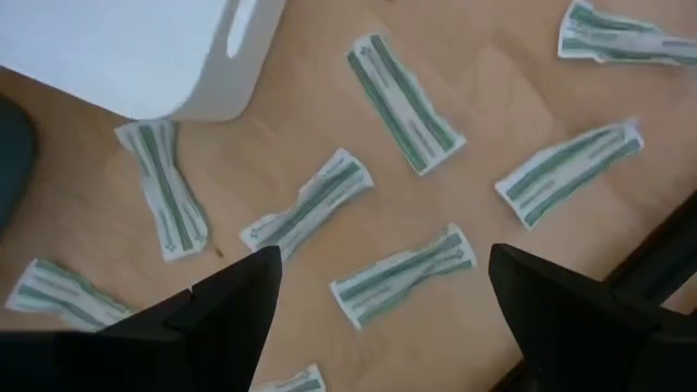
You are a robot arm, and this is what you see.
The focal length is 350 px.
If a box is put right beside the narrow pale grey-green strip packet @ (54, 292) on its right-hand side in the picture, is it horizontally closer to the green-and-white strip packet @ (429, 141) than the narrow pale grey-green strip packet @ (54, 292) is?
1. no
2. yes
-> 2.
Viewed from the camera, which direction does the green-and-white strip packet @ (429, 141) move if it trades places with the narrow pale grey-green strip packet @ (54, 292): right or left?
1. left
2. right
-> 1.
